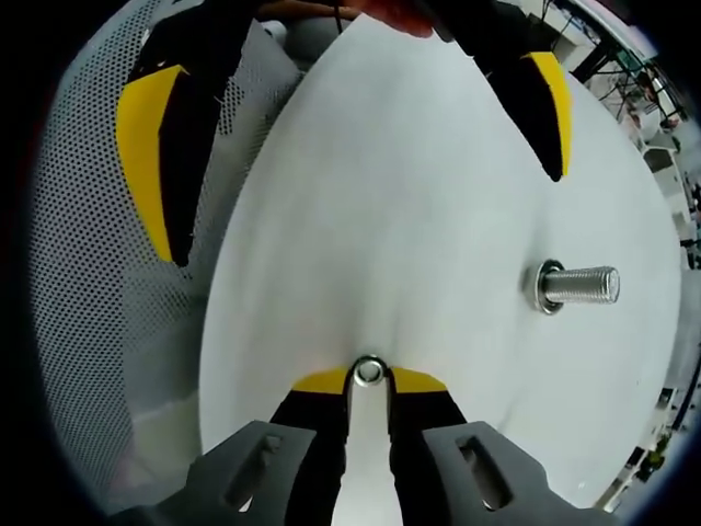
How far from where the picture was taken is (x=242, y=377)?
0.123m

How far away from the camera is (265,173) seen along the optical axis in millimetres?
132

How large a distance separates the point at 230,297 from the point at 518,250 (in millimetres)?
188

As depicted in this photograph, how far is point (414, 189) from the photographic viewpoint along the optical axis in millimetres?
131

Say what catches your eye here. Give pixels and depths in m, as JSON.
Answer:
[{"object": "small washer", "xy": [369, 368], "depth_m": 0.122}]

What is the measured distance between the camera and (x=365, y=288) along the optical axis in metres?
0.127

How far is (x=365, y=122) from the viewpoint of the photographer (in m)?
0.135

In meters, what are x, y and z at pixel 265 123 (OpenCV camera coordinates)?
(-0.070, -0.109, 0.140)

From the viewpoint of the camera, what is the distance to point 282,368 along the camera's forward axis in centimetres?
12.4

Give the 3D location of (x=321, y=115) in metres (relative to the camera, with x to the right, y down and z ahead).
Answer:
(-0.026, -0.106, 0.135)

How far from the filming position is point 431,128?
0.135 metres

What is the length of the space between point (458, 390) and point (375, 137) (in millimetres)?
171

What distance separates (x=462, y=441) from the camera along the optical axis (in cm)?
4.4

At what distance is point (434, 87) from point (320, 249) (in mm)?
159

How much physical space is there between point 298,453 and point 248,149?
0.175 meters
